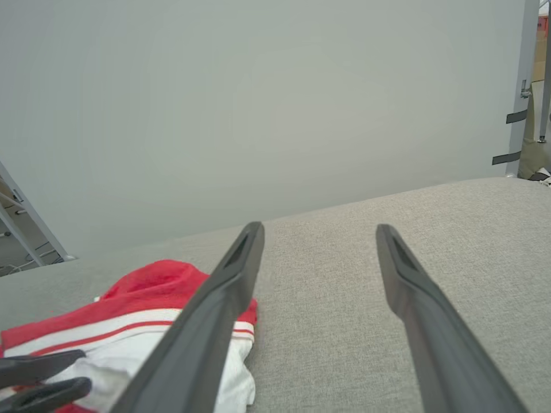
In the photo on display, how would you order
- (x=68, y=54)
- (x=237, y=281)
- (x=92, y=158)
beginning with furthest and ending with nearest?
(x=92, y=158) > (x=68, y=54) > (x=237, y=281)

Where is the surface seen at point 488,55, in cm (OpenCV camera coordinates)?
(41.4, -29.5, 49.0)

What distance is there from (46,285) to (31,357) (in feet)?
1.092

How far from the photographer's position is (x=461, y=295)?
0.739 feet

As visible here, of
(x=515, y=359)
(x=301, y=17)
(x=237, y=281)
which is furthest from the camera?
(x=301, y=17)

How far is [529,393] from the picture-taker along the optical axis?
0.502 ft

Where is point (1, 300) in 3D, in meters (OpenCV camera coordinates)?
(-0.407, 0.140, 0.448)

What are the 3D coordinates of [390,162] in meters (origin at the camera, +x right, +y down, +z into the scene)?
(0.262, -0.102, 0.614)

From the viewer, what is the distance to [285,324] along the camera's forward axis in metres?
0.252

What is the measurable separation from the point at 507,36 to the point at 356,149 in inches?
14.00

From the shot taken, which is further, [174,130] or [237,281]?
[174,130]

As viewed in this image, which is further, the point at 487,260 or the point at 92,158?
the point at 92,158

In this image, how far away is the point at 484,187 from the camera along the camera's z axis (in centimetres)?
37.9

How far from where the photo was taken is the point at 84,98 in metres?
0.616

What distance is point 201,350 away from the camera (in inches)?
2.54

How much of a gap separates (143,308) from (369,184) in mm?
549

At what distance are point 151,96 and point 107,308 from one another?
19.69 inches

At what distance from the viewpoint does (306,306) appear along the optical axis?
26.4cm

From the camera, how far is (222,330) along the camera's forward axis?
0.072 meters

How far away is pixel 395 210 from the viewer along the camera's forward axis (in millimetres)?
378

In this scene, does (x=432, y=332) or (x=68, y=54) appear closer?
(x=432, y=332)

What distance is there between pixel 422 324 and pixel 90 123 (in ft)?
2.457

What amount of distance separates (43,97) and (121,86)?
0.573ft
